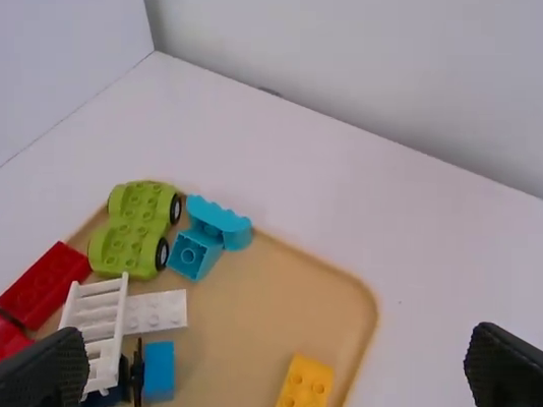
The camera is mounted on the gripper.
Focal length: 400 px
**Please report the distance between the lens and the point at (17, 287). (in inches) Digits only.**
12.3

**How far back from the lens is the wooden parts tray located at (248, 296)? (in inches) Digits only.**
13.3

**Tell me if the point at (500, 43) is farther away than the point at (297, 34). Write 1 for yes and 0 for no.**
0

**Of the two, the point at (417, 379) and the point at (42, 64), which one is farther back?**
point at (42, 64)

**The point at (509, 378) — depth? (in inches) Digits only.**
3.0

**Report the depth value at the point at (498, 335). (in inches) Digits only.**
3.3

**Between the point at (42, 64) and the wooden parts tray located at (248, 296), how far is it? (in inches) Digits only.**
12.7

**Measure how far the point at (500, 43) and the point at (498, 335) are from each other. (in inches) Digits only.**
14.4

